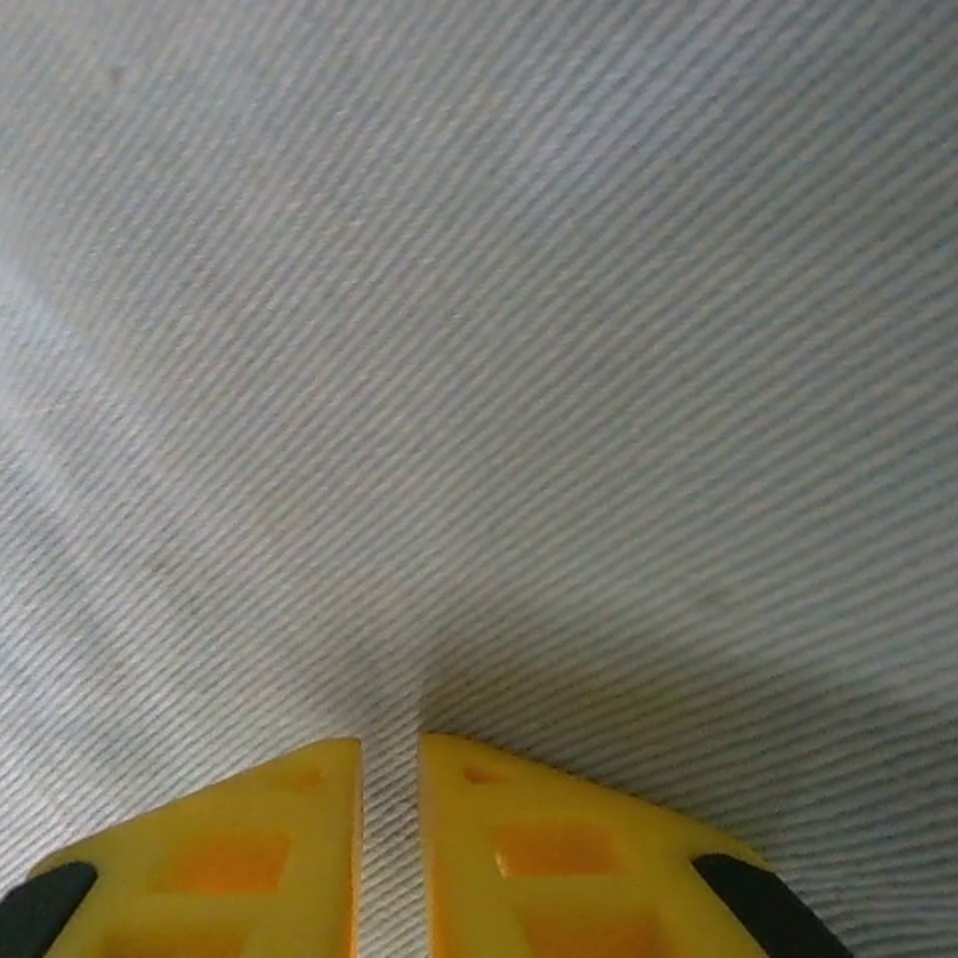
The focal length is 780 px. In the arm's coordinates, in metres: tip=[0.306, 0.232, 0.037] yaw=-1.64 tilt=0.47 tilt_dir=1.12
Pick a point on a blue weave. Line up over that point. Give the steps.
Blue weave: at (338, 360)
Spot straight below the gripper: (391, 775)
Offset right in the image ≈ -0.004 m
Offset up in the image ≈ 0.050 m
Image right, in the arm's axes = (cos(yaw), sin(yaw)) = (cos(-1.64), sin(-1.64)) = (-0.069, -0.998)
Image up, in the arm's axes = (-sin(yaw), cos(yaw)) = (0.998, -0.069)
Move = offset right * image right + offset up * image up = -0.004 * (-0.069, -0.998) + 0.050 * (0.998, -0.069) = (0.050, 0.001) m
Target = tip + move = (0.306, 0.232) + (0.050, 0.001) = (0.356, 0.233) m
Distance to move = sqrt(0.050^2 + 0.001^2) = 0.050 m
Already lined up (within 0.02 m)? 0.050 >= 0.02, so no
